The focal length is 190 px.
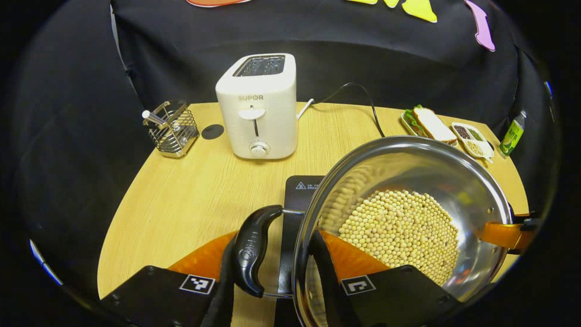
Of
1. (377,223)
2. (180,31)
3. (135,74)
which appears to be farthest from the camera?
(135,74)

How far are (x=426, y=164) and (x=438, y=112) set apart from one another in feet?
2.098

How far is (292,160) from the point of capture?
357mm

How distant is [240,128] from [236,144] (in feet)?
0.145

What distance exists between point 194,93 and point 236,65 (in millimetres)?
329

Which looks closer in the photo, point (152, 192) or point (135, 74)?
point (152, 192)

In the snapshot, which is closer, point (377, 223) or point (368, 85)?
point (377, 223)

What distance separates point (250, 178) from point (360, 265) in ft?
0.862

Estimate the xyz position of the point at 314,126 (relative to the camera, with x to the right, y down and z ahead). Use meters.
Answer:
(0.057, -0.098, 0.434)

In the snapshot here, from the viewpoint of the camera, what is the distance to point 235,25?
1.205 feet

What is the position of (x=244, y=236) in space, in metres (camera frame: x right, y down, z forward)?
(-0.030, 0.056, 0.115)

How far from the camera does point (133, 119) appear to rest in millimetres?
474

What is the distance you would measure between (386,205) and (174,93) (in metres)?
0.689

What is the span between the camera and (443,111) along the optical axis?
57.1cm

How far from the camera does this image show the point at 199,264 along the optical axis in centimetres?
8.5

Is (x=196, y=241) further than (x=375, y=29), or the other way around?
(x=375, y=29)

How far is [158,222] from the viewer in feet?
0.811

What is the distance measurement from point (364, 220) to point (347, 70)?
49.8 cm

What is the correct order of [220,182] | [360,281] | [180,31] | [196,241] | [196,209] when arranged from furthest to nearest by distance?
[180,31]
[220,182]
[196,209]
[196,241]
[360,281]

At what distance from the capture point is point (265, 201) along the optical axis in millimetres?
293

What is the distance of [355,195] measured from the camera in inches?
7.79

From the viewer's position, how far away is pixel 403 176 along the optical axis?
20.6 cm

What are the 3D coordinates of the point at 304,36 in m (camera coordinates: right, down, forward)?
(0.042, -0.393, 0.408)
